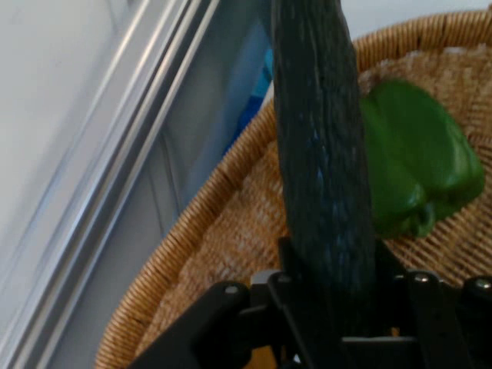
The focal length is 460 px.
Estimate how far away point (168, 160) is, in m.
0.61
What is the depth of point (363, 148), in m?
0.15
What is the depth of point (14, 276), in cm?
41.8
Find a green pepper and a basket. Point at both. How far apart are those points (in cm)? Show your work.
Green pepper: at (426, 171), depth: about 23.4 cm
Basket: at (223, 238), depth: about 28.5 cm
Offset in the image plane: about 11.2 cm
Depth offset = 28.5 - 23.4 = 5.1 cm
Total distance = sqrt(offset in the image plane^2 + depth offset^2) = sqrt(11.2^2 + 5.1^2) = 12.3 cm
